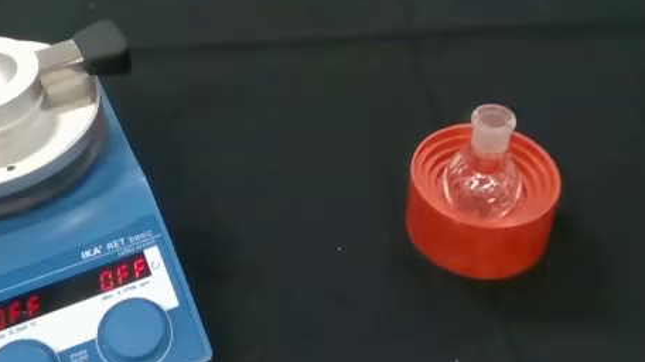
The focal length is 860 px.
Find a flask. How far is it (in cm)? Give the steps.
Pixel: (487, 168)
Edges: (482, 105), (482, 221)
Size in the image = 221 - 105 = 116 px
Real size: about 7.8 cm
Distance = focal length * real size / size in the image = 860 * 7.8 / 116 = 57.8 cm
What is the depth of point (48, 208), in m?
0.526
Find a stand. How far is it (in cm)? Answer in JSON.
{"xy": [484, 234], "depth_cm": 53.1}
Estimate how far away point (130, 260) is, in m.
0.506
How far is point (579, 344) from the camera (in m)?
0.519
